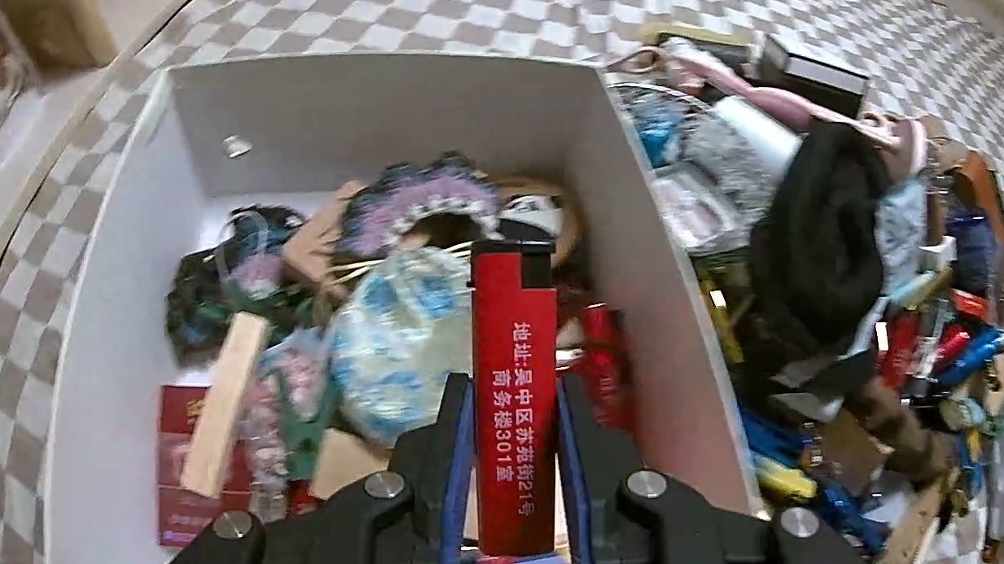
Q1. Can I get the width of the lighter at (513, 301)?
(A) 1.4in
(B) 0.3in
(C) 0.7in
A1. C

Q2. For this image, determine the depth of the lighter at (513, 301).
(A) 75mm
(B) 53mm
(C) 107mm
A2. C

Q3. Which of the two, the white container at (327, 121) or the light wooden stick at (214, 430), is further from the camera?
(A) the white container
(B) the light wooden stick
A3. A

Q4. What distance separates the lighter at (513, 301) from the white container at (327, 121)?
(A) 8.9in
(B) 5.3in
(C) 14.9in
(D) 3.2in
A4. A

